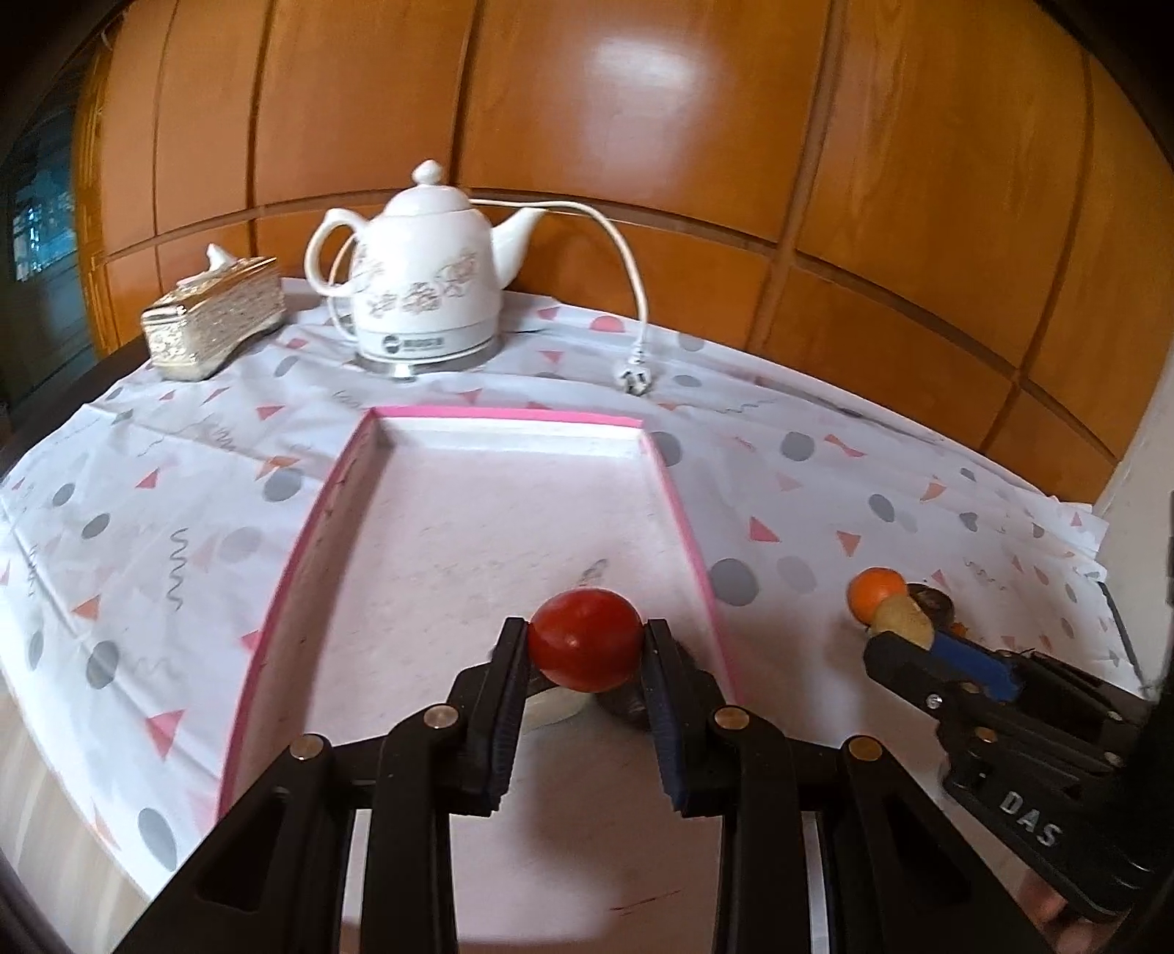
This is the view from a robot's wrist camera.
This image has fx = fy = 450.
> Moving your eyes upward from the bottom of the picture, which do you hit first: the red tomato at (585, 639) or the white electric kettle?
the red tomato
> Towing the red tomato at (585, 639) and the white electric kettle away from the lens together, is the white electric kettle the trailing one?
no
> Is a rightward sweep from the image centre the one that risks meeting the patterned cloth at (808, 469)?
yes
